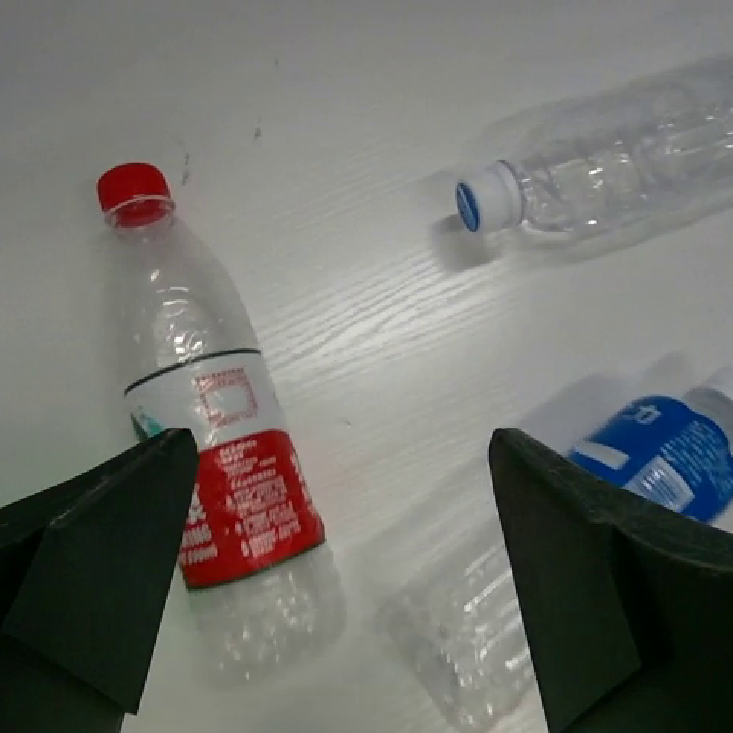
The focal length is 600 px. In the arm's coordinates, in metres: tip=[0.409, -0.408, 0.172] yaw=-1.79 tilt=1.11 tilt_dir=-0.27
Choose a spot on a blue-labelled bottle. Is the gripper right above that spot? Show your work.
Blue-labelled bottle: at (666, 449)
Spot straight below the gripper: (325, 472)
Gap right in the image ≈ 0.143 m
Gap up in the image ≈ 0.005 m
Image right, in the arm's axes = (cos(yaw), sin(yaw)) = (cos(-1.79), sin(-1.79)) = (-0.217, -0.976)
Image up, in the arm's axes = (-sin(yaw), cos(yaw)) = (0.976, -0.217)
Move = gap right * image right + gap up * image up = 0.143 * (-0.217, -0.976) + 0.005 * (0.976, -0.217) = (-0.026, -0.141) m
New position = tip + move = (0.409, -0.408) + (-0.026, -0.141) = (0.383, -0.549) m
Distance to move = sqrt((-0.026)^2 + (-0.141)^2) = 0.143 m
Lined up (within 0.02 m)? 0.143 >= 0.02, so no
